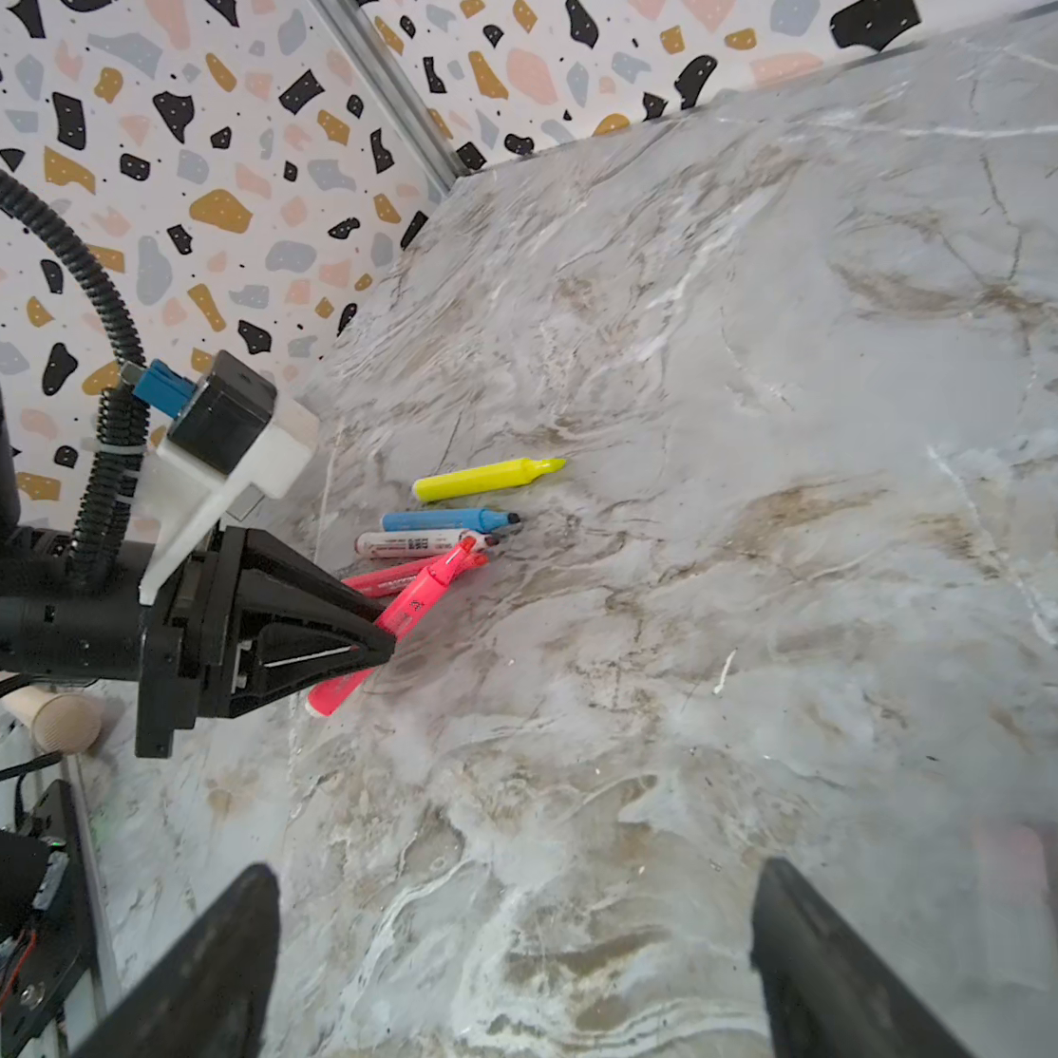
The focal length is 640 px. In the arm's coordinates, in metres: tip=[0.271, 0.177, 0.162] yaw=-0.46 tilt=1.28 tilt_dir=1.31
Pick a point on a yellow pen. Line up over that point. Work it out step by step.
Yellow pen: at (508, 474)
Where the gripper would land: (793, 1039)
Offset right in the image ≈ -0.093 m
Offset up in the image ≈ 0.265 m
Image right, in the arm's axes = (cos(yaw), sin(yaw)) = (cos(-0.46), sin(-0.46)) = (0.896, -0.444)
Image up, in the arm's axes = (-sin(yaw), cos(yaw)) = (0.444, 0.896)
Move = offset right × image right + offset up × image up = -0.093 × (0.896, -0.444) + 0.265 × (0.444, 0.896) = (0.034, 0.279) m
New position = tip + move = (0.271, 0.177) + (0.034, 0.279) = (0.305, 0.456) m
Distance to move = √(0.034² + 0.279²) = 0.281 m
Lined up before the move (within 0.02 m)? 0.281 ≥ 0.02, so no
